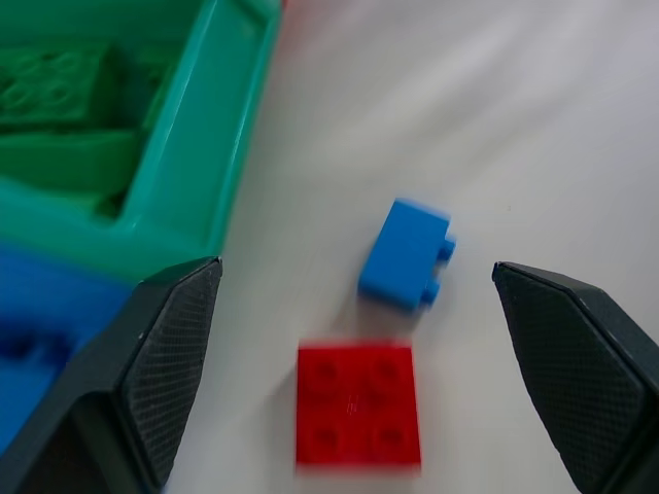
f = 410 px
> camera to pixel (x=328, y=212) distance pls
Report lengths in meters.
0.156
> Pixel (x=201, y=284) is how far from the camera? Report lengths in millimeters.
86
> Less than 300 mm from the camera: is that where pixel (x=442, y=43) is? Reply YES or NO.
YES
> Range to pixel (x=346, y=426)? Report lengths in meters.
0.108
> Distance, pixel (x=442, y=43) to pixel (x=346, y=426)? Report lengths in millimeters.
173
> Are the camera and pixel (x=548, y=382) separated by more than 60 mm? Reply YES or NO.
YES
